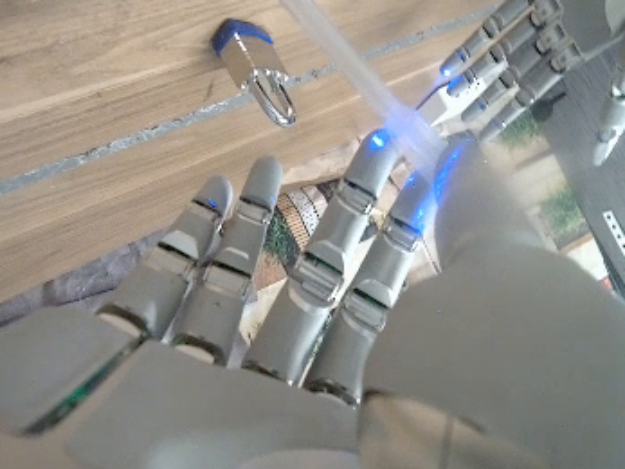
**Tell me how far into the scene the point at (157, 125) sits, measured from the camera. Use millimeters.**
363 millimeters.

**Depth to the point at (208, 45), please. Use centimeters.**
31.2 centimeters.

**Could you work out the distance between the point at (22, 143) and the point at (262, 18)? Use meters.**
0.197 meters.

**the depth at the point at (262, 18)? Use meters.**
0.326 meters.

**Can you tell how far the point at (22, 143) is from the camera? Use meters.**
0.280 meters.

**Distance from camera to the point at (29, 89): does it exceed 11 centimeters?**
Yes.

